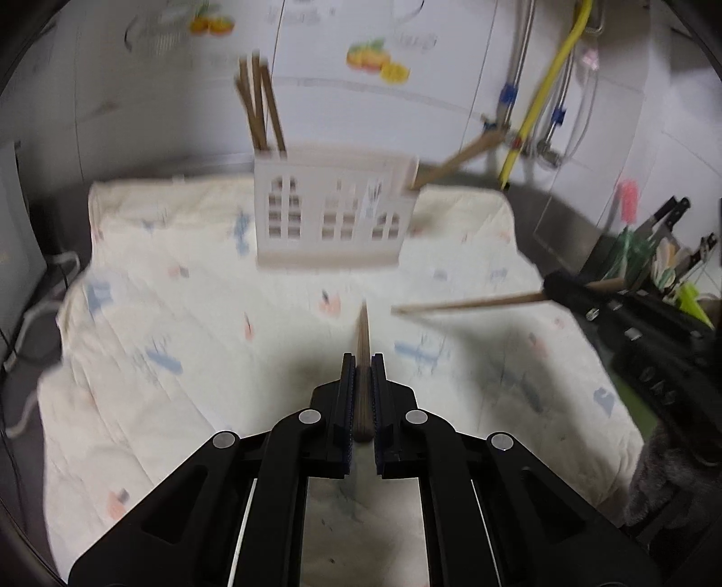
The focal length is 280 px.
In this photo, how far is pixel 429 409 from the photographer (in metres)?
0.230

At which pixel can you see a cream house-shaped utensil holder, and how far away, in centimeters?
(332, 211), 30.0 centimeters

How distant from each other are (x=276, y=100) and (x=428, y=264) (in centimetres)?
32.6

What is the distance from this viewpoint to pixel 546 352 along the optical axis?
0.990 feet

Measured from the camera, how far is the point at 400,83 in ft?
1.089

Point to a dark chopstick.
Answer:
(362, 343)

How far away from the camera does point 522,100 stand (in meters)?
0.377

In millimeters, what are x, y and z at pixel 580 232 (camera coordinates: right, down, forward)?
(499, -137, 485)

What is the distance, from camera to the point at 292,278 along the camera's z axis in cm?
32.9

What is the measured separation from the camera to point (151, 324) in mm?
233

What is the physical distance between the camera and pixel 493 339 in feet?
1.007

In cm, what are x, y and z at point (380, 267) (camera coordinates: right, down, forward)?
(2.2, -3.2, 37.3)

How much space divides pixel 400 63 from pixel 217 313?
420 millimetres

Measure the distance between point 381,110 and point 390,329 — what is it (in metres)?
0.321

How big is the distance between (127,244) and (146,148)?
0.471 feet

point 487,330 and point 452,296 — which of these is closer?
point 487,330

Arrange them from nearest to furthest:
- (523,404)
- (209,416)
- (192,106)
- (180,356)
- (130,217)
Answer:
(209,416), (180,356), (523,404), (192,106), (130,217)

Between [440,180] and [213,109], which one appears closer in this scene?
[213,109]

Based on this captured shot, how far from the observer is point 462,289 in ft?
1.212
